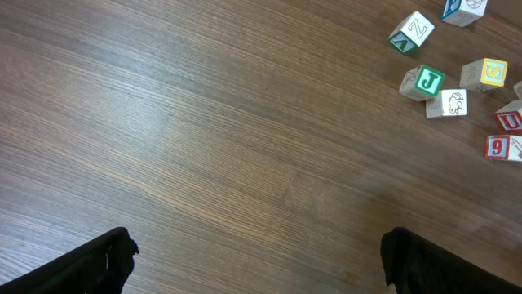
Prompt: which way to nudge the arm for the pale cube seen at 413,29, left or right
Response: right

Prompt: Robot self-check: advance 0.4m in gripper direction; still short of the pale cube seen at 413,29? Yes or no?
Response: no

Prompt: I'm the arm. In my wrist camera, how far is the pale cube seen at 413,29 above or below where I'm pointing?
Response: 0.061m up

